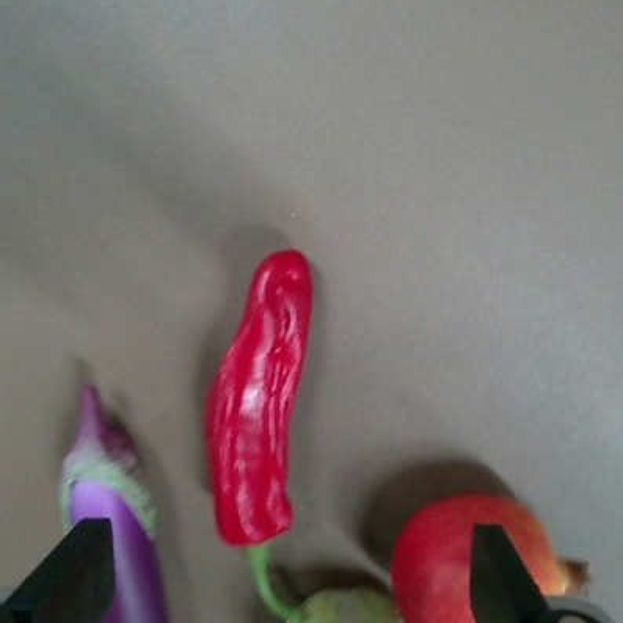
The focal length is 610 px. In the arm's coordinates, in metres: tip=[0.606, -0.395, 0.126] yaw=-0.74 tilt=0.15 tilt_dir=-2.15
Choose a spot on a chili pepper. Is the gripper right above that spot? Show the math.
Chili pepper: at (251, 396)
Where the gripper would land: (303, 395)
Gap right in the image ≈ -0.019 m
Gap up in the image ≈ 0.012 m
Image right, in the arm's axes = (cos(yaw), sin(yaw)) = (cos(-0.74), sin(-0.74)) = (0.738, -0.674)
Image up, in the arm's axes = (-sin(yaw), cos(yaw)) = (0.674, 0.738)
Move = gap right × image right + gap up × image up = -0.019 × (0.738, -0.674) + 0.012 × (0.674, 0.738) = (-0.006, 0.022) m
Target = tip + move = (0.606, -0.395) + (-0.006, 0.022) = (0.600, -0.373) m
Length of the move = √((-0.006)² + 0.022²) = 0.023 m
Lined up (within 0.02 m)? 0.023 ≥ 0.02, so no
